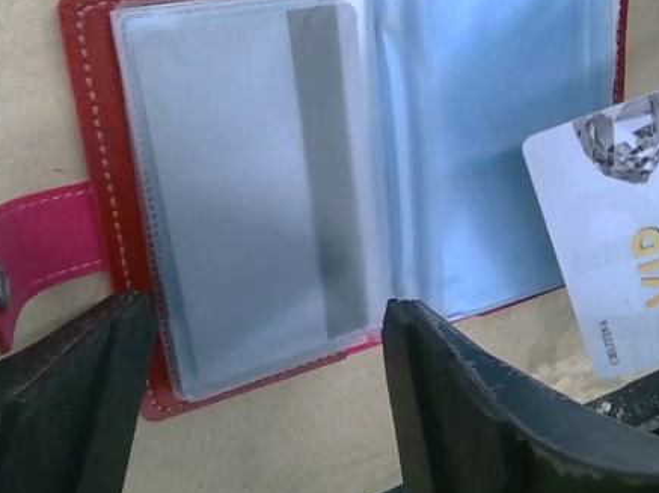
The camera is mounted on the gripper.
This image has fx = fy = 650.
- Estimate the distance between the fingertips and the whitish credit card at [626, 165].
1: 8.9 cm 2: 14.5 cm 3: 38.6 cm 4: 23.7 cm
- 1
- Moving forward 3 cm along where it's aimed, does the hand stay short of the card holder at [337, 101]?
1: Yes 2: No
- 1
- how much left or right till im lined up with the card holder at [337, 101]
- 1.7 cm right
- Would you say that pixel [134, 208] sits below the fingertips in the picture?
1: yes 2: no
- 2
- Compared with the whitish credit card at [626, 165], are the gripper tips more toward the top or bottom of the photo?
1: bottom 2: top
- 1
